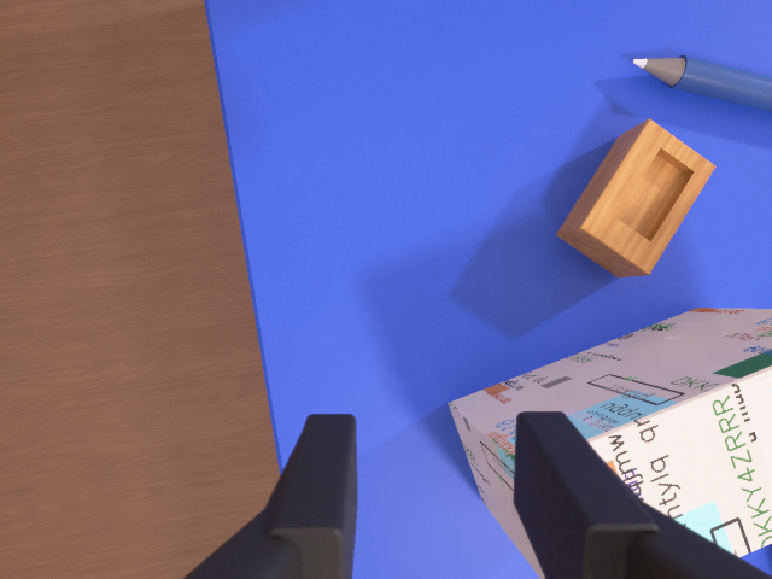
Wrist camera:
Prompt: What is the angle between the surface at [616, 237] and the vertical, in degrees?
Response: 90

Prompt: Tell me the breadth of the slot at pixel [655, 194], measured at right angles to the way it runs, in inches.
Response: 0.8

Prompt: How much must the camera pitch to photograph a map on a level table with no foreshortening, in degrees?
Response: 6

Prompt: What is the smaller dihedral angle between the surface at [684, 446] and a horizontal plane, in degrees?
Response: 0

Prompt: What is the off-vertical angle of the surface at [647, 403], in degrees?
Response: 0

